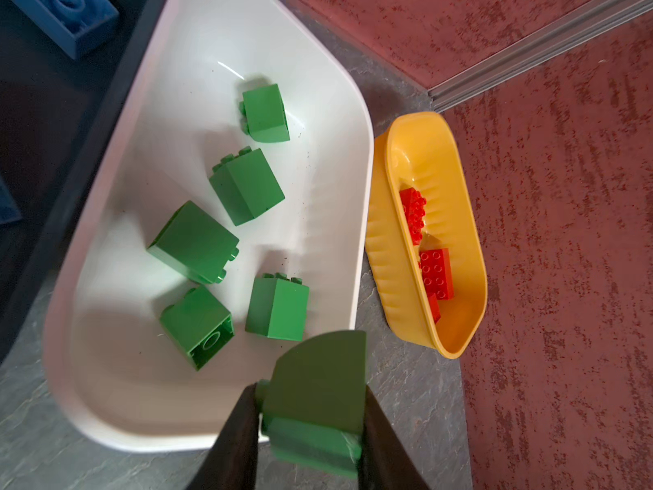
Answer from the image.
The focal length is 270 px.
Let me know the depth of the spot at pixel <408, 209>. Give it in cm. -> 35.7 centimetres
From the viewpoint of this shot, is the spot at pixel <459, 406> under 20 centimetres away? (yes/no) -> no
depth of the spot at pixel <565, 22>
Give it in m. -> 0.399 metres
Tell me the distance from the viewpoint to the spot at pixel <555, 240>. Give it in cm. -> 43.5 centimetres
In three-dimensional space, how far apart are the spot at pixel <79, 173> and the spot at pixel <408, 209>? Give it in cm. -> 32.5 centimetres
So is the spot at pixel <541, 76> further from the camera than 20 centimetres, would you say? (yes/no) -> yes
